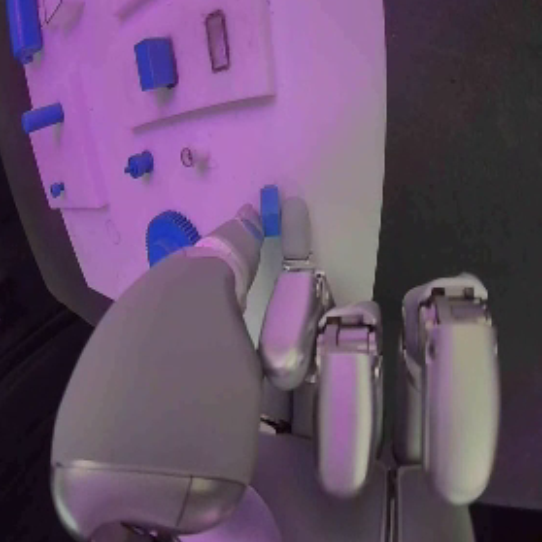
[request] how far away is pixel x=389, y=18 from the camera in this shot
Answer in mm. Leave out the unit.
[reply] 86
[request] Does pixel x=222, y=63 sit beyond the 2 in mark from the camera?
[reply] Yes.
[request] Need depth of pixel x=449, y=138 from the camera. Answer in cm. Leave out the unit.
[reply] 9.7
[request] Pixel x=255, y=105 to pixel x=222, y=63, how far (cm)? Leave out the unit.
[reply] 2.5
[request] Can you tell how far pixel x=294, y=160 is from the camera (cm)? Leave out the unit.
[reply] 13.3
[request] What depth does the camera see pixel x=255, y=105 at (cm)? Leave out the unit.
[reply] 12.8
